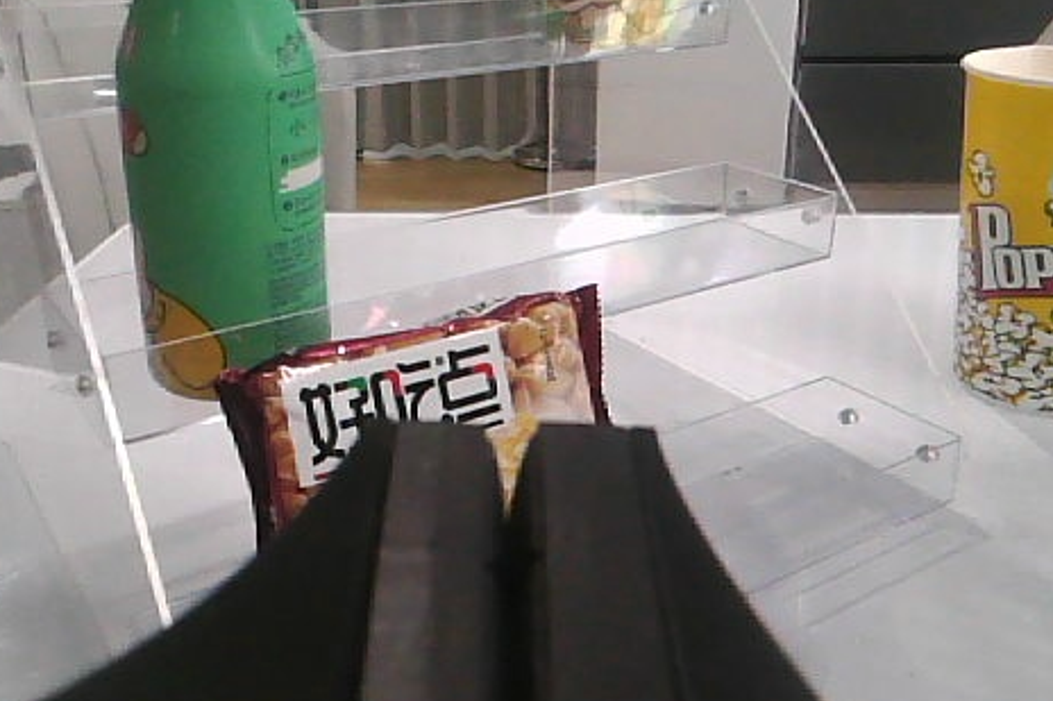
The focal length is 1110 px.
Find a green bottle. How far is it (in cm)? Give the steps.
Pixel: (216, 60)
Edges: (119, 81), (311, 63)
Span in pixels = sqrt((311 - 119)^2 + (81 - 63)^2) = 193 px
Actual span ≈ 6.1 cm
Distance from the camera = focal length * actual span / span in pixels = 1110 * 6.1 / 193 = 35.1 cm
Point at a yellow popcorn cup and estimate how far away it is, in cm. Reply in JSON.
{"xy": [1033, 259], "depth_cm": 56.0}
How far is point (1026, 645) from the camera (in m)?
0.41
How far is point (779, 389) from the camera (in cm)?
62.0
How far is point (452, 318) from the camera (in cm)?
39.1
